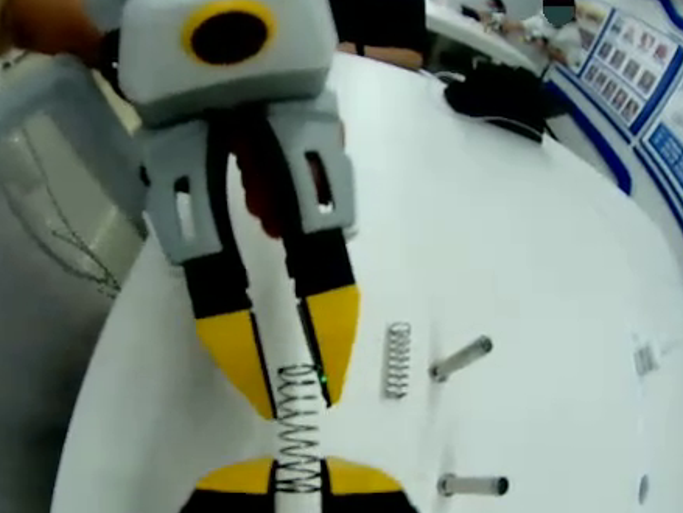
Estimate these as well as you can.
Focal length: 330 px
* **Euclidean the surface at <423, 434>–the surface at <117, 392>:** 0.20 m.
* **shallower of the surface at <423, 434> and the surface at <408, 341>:** The surface at <423, 434>.
* **camera range to the surface at <176, 439>:** 0.15 m.
